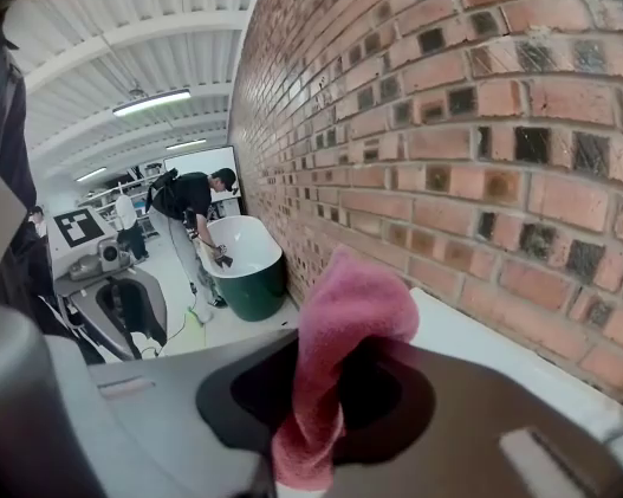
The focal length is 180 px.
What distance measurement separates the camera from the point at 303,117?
581mm

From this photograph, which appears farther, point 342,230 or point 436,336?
point 342,230

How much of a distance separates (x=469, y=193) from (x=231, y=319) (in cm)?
171.9

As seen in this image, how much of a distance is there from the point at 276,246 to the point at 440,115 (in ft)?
4.725

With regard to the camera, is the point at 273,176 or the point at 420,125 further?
the point at 273,176

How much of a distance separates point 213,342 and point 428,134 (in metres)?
1.713

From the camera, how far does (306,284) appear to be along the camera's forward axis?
1.110 m

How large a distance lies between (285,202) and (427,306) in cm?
91.1

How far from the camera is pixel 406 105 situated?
0.812ft

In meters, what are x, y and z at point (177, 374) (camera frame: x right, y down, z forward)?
(-0.046, 0.043, 0.046)

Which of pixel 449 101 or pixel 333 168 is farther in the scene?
pixel 333 168

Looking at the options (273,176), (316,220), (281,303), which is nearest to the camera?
(316,220)

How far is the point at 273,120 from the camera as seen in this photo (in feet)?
2.805

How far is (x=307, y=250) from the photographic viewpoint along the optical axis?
917 millimetres

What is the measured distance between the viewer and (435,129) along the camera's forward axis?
220 mm

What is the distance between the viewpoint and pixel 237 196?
3263 millimetres

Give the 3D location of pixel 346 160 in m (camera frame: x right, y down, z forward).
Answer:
(0.095, -0.240, 0.447)

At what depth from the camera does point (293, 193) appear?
87.4cm

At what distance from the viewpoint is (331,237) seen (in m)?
0.652

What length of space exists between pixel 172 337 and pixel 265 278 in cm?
110.9

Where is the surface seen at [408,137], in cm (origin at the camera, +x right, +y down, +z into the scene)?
(17.8, -20.4, 27.1)

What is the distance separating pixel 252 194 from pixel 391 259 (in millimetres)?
2146

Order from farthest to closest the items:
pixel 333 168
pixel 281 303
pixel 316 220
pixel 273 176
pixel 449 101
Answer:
pixel 281 303, pixel 273 176, pixel 316 220, pixel 333 168, pixel 449 101
